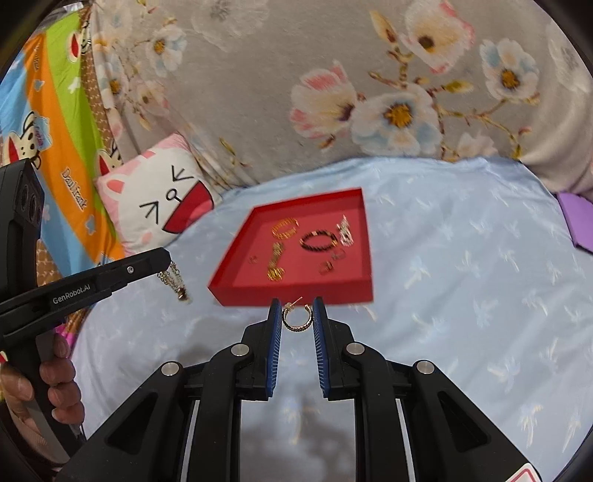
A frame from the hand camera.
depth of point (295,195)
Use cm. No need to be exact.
55
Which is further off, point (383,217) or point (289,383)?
point (383,217)
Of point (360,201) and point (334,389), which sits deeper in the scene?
point (360,201)
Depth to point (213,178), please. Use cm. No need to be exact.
74
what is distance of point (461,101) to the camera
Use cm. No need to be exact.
33
